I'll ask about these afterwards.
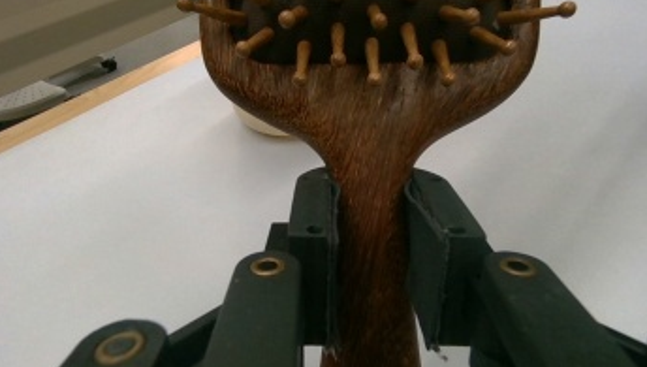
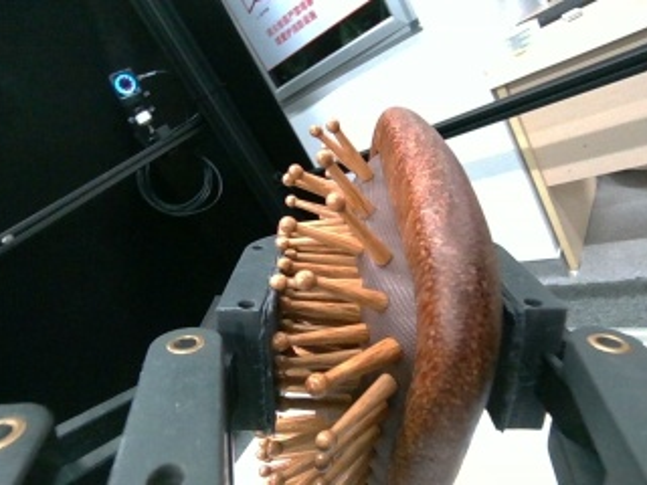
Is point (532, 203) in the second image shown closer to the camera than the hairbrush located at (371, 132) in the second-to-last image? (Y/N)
N.

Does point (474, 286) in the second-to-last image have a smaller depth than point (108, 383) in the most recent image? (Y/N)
Y.

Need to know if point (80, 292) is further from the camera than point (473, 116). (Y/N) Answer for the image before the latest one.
Y.

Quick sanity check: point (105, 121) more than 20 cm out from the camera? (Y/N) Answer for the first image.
Y.

